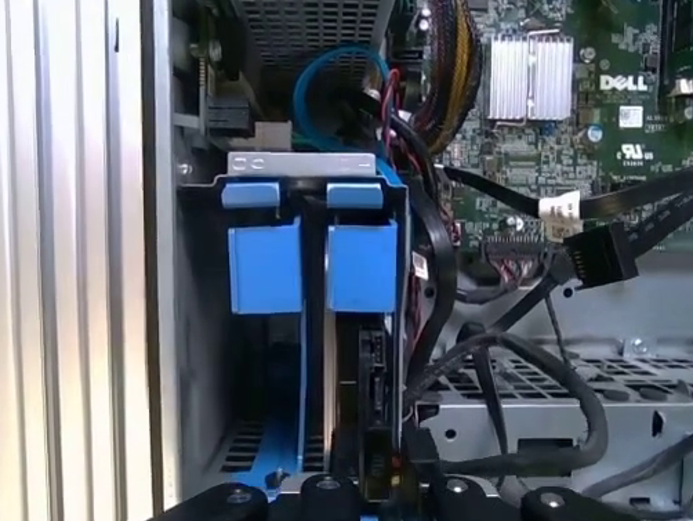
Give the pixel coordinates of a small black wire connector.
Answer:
(374, 459)

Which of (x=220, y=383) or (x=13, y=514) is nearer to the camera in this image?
(x=220, y=383)

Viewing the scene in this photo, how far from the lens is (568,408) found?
0.228 meters

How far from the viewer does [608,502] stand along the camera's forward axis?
8.84 inches

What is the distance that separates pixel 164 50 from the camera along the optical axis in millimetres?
147

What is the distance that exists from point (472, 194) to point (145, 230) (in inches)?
7.77

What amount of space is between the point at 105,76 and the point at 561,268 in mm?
273

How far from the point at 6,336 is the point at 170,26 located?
0.816 ft

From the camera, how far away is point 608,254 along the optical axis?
130 mm

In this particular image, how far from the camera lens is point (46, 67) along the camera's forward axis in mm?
310

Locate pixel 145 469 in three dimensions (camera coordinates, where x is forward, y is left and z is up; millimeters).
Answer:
(321, 121, -126)

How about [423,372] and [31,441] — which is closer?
[423,372]

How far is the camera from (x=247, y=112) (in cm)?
17.8

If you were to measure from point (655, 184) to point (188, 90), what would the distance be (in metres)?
0.153

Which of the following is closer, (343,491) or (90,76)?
(343,491)

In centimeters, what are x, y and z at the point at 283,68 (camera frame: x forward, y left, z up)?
(23.8, 2.7, 8.3)

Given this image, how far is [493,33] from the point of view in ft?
0.976

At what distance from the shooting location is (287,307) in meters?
0.164
